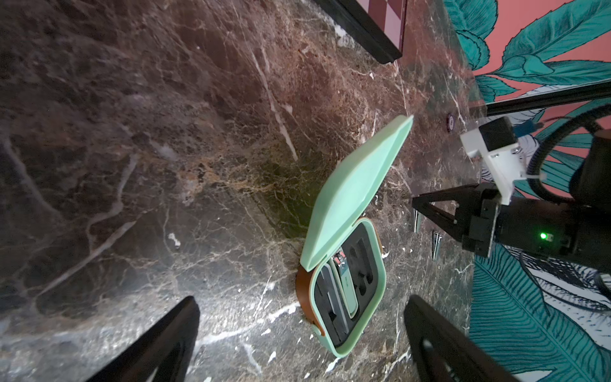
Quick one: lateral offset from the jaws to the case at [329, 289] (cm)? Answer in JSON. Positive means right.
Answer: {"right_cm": 2.7}
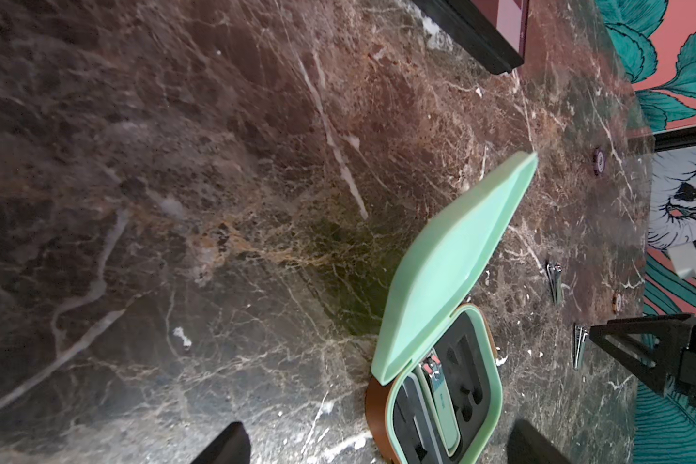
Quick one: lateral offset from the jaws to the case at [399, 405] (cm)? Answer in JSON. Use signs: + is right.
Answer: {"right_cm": 1.3}
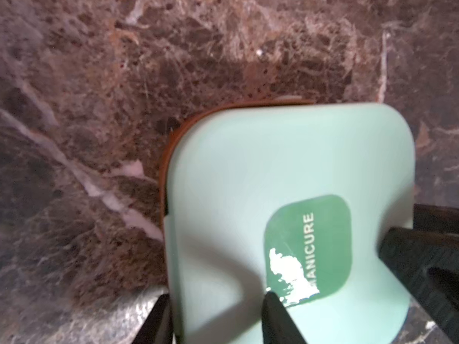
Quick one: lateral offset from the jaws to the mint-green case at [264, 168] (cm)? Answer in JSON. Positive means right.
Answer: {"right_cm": 1.6}
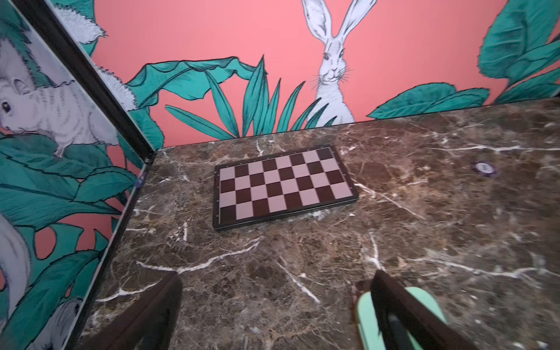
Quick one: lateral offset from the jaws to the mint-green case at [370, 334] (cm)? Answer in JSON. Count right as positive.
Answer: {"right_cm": 12.5}
